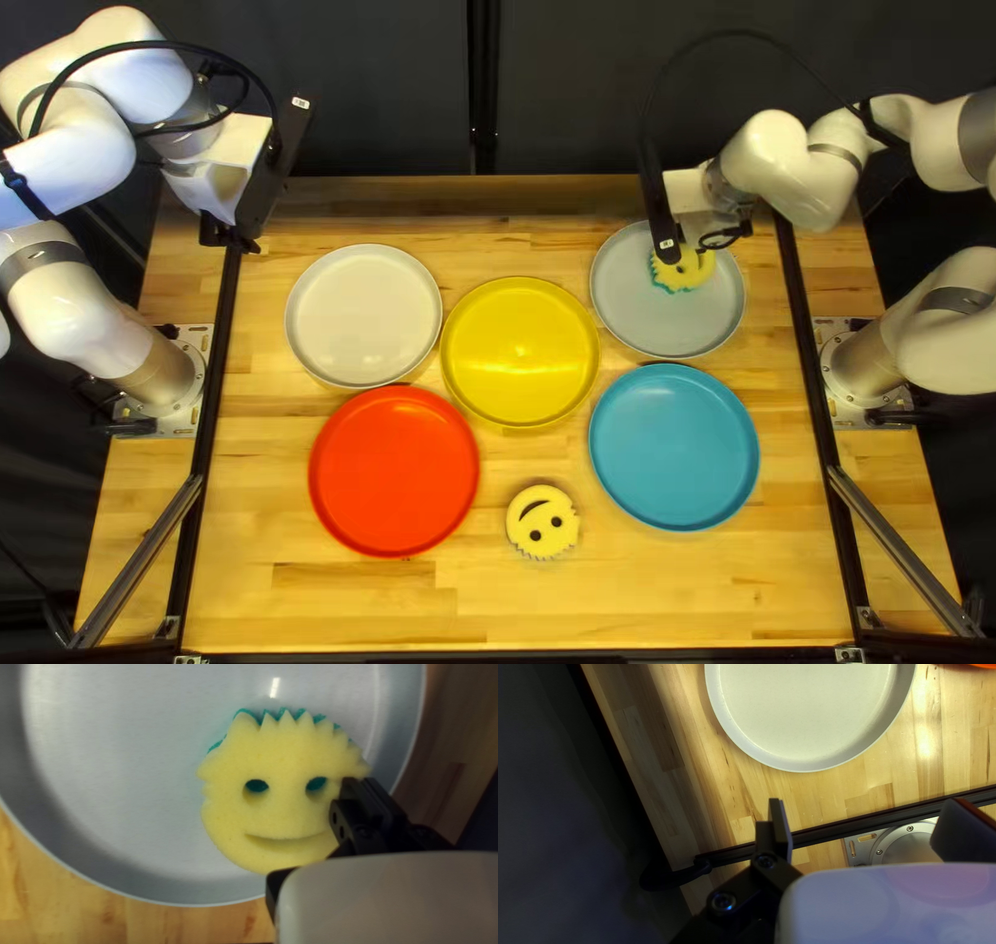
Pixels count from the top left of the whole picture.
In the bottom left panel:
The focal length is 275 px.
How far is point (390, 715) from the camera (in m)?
0.18
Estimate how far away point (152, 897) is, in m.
0.20
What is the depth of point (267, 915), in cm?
26.3
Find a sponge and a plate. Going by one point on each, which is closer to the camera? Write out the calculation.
Sponge: at (280, 762), depth ~ 14.5 cm
Plate: at (119, 783), depth ~ 18.0 cm
Comparison: 14.5 < 18.0
Closer to the camera: sponge
